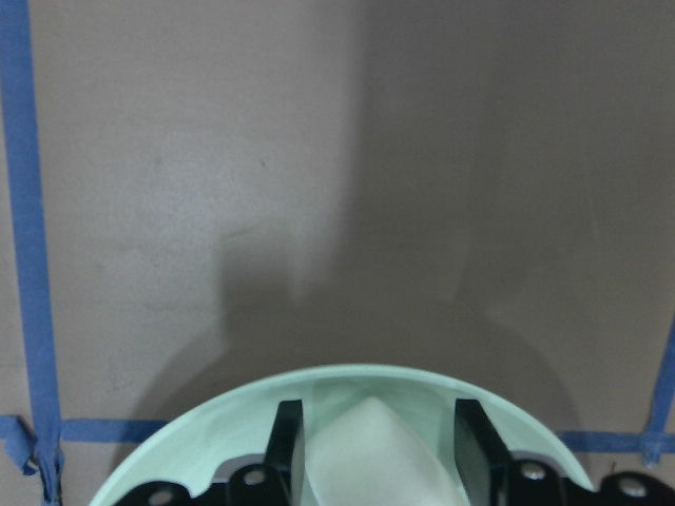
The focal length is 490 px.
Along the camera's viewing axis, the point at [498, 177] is 17 centimeters out.
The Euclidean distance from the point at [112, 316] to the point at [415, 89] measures 13 centimeters.
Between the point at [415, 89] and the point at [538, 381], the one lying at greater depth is the point at [538, 381].
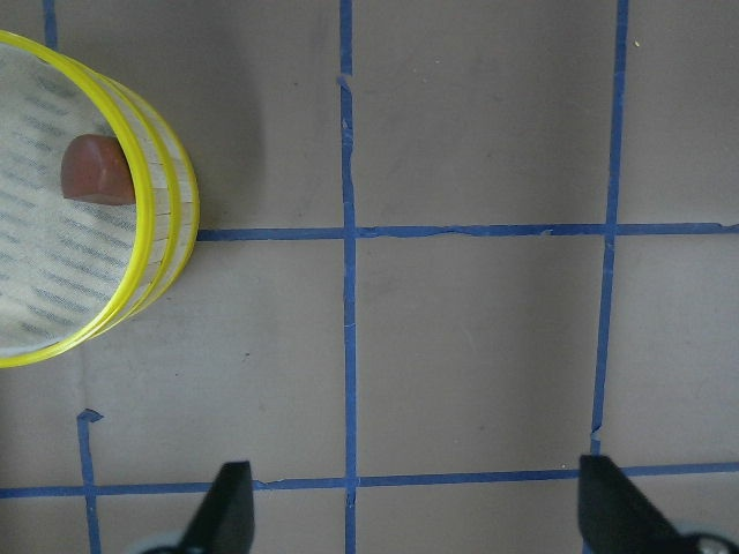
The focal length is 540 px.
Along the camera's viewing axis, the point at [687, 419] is 52 centimeters out.
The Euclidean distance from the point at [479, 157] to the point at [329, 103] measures 14 centimeters.
